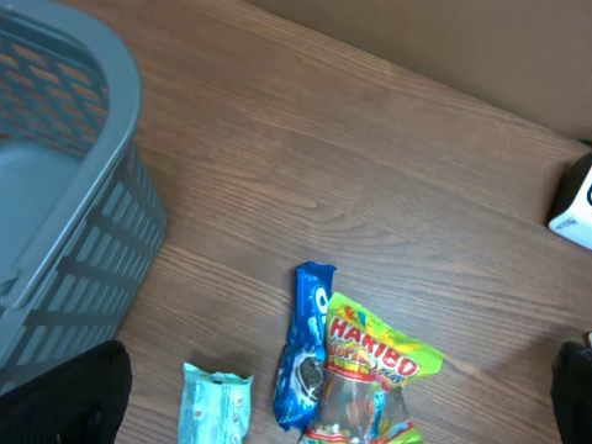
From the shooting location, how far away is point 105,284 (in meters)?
0.364

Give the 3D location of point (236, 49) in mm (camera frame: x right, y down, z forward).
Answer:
(-85, -250, 593)

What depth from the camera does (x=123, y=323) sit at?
1.592 feet

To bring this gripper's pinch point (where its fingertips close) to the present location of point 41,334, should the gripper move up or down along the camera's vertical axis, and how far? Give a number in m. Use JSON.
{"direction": "down", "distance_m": 0.041}

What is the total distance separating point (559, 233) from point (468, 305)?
175mm

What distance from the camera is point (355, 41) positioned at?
60.1 centimetres

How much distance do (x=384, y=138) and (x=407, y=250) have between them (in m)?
0.164

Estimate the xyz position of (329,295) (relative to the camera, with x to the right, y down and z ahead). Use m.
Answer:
(0.042, 0.088, 0.478)

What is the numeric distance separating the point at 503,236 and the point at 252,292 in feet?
1.138

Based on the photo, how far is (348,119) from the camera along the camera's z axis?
22.36 inches

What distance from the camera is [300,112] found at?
0.568 metres

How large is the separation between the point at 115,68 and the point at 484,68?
490mm

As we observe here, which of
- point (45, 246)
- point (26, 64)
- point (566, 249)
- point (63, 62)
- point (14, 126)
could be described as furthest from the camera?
point (566, 249)

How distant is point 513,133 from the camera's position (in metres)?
0.570

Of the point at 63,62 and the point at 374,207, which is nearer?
the point at 63,62

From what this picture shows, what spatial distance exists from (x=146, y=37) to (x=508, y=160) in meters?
0.553

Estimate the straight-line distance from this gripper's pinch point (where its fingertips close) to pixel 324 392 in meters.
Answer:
0.367

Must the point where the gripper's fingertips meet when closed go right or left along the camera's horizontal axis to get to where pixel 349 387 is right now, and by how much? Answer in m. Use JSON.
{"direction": "right", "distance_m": 0.049}

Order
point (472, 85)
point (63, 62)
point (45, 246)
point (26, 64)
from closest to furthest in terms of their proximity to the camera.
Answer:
point (45, 246), point (63, 62), point (26, 64), point (472, 85)

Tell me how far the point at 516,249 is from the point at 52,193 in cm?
60.1

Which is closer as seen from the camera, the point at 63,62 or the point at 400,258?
the point at 63,62

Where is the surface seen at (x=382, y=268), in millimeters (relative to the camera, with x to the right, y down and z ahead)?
(113, 60, 509)

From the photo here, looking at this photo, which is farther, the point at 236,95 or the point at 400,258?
the point at 236,95

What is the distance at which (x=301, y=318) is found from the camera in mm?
461

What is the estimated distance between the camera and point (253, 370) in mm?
472

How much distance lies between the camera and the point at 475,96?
0.586 metres

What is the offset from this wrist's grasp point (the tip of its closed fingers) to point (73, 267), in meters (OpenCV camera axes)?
(-0.159, -0.003, 0.193)
